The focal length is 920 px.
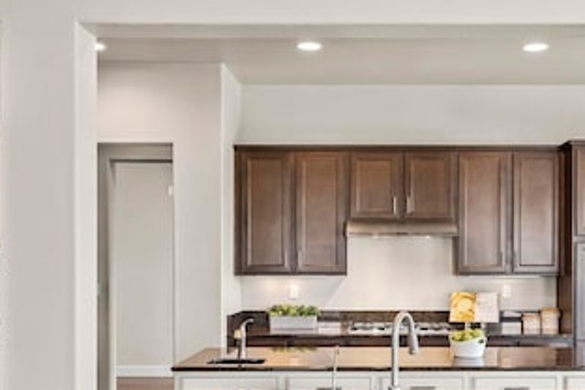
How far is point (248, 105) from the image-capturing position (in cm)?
728

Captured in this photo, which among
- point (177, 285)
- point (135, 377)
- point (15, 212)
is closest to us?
point (15, 212)

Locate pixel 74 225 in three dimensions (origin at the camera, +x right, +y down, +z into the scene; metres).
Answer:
(-0.77, 0.11, 3.36)

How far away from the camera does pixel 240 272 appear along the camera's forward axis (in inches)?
269

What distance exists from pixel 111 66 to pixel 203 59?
2.31 ft

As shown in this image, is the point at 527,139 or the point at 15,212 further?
the point at 527,139

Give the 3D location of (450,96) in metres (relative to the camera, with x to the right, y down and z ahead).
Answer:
(1.24, -0.77, 7.13)

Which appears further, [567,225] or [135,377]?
[135,377]

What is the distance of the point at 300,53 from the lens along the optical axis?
20.3ft

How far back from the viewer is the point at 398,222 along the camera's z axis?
676cm

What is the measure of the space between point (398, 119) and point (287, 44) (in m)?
1.56

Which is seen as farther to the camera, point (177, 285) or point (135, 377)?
point (135, 377)

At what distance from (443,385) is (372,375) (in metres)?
0.38

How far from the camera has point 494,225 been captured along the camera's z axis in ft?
22.1

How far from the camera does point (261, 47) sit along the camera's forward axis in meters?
6.05

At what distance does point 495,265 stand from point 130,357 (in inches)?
161

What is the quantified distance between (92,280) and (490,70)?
393 cm

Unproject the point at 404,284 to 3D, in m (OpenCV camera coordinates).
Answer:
(0.88, 0.70, 7.13)

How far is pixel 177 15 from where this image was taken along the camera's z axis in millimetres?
3391

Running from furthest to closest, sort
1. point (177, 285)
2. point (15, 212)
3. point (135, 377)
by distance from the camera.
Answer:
point (135, 377) > point (177, 285) > point (15, 212)

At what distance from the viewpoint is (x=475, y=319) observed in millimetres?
6798

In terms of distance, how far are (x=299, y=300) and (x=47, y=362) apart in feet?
12.9

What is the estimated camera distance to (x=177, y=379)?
189 inches
